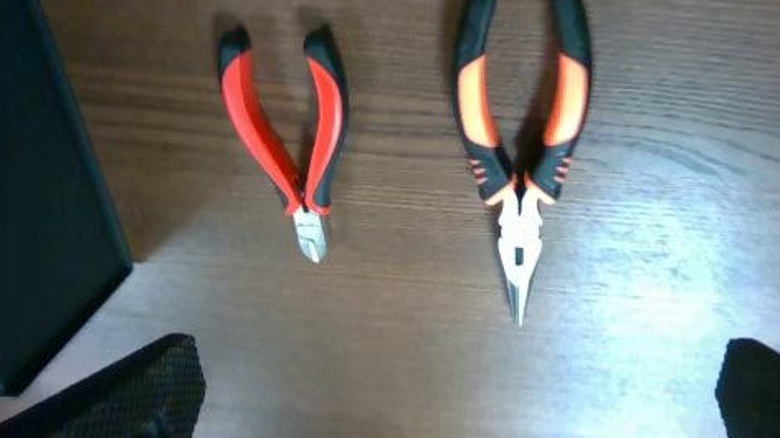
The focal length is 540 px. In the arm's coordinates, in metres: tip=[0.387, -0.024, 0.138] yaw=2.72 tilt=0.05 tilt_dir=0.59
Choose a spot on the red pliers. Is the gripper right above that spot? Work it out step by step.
Red pliers: pixel (308, 204)
Spot straight below the gripper: (470, 108)
Gap right in the picture ~ -0.072 m
Gap up in the picture ~ -0.049 m
Picture right, in the arm's axes = (cos(yaw), sin(yaw)) = (cos(2.72), sin(2.72)) = (-0.912, 0.409)
Picture up, in the arm's axes = (-sin(yaw), cos(yaw)) = (-0.409, -0.912)
Move = gap right * picture right + gap up * picture up = -0.072 * (-0.912, 0.409) + (-0.049) * (-0.409, -0.912) = (0.086, 0.015) m
Target = tip + move = (0.387, -0.024) + (0.086, 0.015) = (0.473, -0.009) m
Distance to move = sqrt(0.086**2 + 0.015**2) = 0.087 m
Lined up (within 0.02 m)? 0.087 >= 0.02, so no
